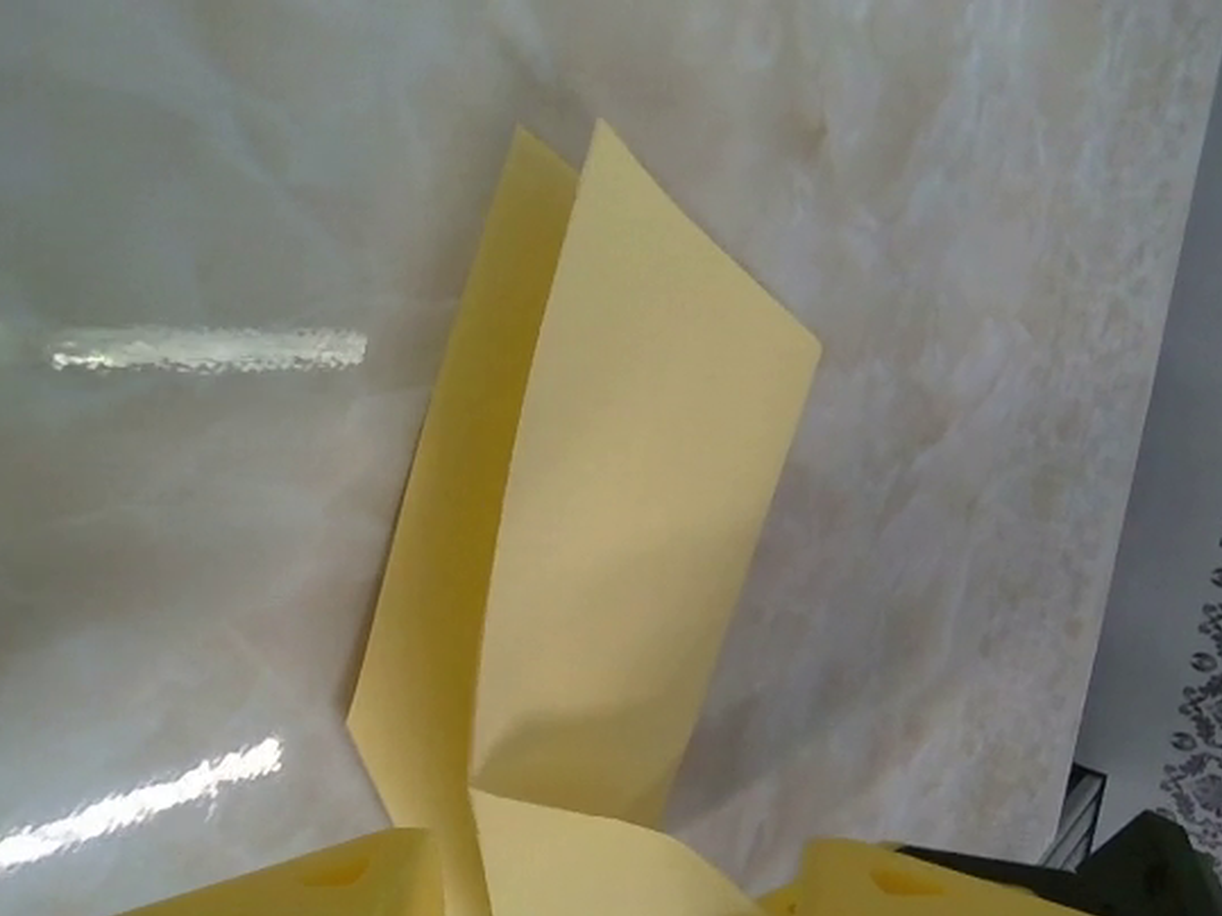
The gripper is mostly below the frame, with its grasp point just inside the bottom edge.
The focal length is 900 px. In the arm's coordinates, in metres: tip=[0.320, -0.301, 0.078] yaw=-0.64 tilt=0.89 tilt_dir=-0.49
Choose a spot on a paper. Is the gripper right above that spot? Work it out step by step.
Paper: pixel (622, 391)
Going straight down, the gripper lands at: (297, 694)
Offset right in the image ≈ 0.068 m
Offset up in the image ≈ 0.037 m
Image right, in the arm's axes = (cos(yaw), sin(yaw)) = (cos(-0.64), sin(-0.64)) = (0.802, -0.597)
Image up, in the arm's axes = (-sin(yaw), cos(yaw)) = (0.597, 0.802)
Move = offset right · image right + offset up · image up = 0.068 · (0.802, -0.597) + 0.037 · (0.597, 0.802) = (0.077, -0.011) m
Goal = tip + move = (0.320, -0.301) + (0.077, -0.011) = (0.397, -0.312) m
Distance to move = √(0.077² + (-0.011)²) = 0.078 m
Lined up (within 0.02 m)? 0.078 ≥ 0.02, so no
